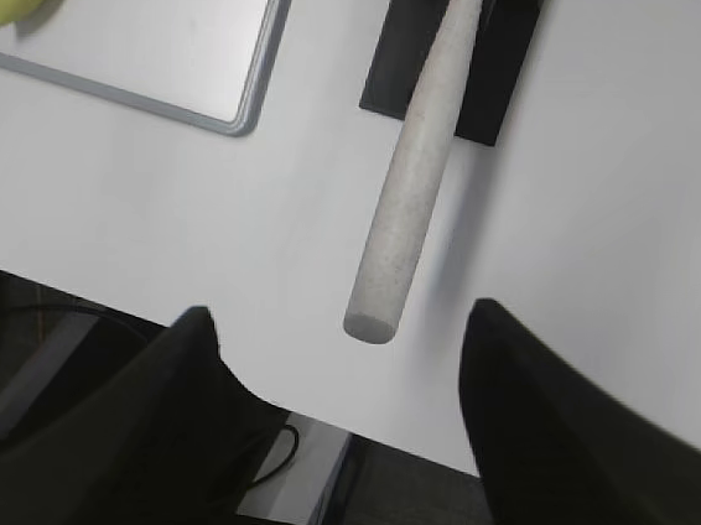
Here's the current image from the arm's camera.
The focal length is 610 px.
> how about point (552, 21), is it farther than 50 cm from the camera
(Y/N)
N
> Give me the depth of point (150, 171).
36.0 cm
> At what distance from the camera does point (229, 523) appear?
45.4 cm
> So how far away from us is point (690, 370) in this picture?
35.0 cm
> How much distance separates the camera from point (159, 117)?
35.4 cm
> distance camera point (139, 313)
37.6 cm
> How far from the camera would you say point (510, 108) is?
33.5 cm
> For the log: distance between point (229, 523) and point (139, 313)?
18.0 cm
